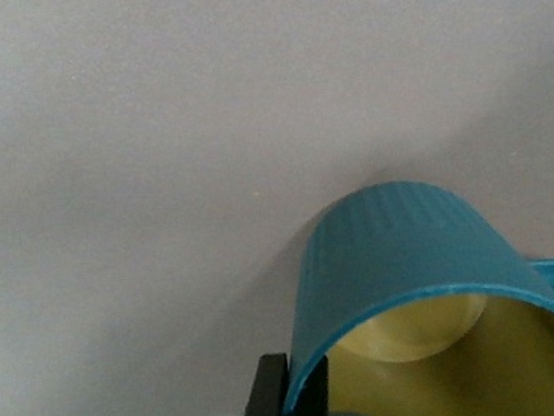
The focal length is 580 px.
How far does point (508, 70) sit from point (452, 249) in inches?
3.63

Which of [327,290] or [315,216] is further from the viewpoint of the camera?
[315,216]

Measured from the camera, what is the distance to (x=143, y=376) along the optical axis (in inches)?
10.15

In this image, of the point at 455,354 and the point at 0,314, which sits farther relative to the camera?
the point at 0,314

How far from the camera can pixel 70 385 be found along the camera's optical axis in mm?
262

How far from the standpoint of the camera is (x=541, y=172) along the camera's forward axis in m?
0.215

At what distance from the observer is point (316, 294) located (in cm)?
15.7

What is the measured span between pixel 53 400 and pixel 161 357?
52mm

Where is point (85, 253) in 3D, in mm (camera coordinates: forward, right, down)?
(240, -75, 18)

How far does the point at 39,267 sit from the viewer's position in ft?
0.799

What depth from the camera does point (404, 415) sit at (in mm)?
204

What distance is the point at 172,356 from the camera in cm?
25.4

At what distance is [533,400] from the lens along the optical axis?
0.176 metres

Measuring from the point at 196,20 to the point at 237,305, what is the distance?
113 mm

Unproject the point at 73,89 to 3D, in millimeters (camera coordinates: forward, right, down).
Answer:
(217, -74, -43)

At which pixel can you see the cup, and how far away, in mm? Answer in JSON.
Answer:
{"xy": [465, 305], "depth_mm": 221}

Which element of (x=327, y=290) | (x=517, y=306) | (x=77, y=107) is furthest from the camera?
(x=77, y=107)

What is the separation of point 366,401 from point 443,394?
0.028 meters
